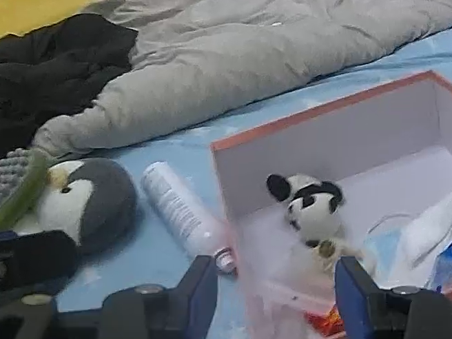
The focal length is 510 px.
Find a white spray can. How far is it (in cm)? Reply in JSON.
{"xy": [181, 206], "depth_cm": 63.9}
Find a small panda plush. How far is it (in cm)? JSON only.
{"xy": [312, 202], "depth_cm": 57.4}
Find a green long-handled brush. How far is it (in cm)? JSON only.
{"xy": [12, 189], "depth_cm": 60.4}
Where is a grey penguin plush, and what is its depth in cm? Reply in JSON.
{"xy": [81, 196], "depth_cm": 64.0}
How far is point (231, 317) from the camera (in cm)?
53.2
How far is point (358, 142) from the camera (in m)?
0.664
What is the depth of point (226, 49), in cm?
89.7
